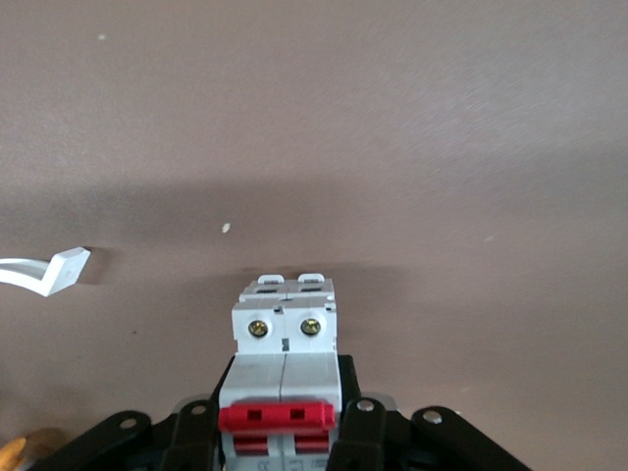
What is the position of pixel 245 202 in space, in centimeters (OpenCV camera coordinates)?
(-3.5, -1.7, 18.8)

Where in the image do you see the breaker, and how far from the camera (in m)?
(285, 377), 0.118 m

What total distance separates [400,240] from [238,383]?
0.354 ft

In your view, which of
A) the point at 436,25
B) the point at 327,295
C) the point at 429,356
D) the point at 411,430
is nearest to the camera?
the point at 411,430

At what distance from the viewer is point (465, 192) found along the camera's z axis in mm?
185

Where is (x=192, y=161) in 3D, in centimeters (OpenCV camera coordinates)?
(-6.0, -3.7, 18.5)

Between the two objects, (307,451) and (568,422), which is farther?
(568,422)

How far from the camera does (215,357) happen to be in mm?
201

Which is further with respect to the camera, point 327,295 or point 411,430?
point 327,295

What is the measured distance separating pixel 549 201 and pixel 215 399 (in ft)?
0.572

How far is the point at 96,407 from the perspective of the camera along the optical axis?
208 millimetres

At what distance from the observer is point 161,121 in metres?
0.181

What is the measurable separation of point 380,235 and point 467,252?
4.5cm

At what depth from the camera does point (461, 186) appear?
185 millimetres

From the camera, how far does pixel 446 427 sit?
0.103 m

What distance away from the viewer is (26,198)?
0.189 m

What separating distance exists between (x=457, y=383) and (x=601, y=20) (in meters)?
0.187

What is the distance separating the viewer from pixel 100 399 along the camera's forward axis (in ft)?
0.681
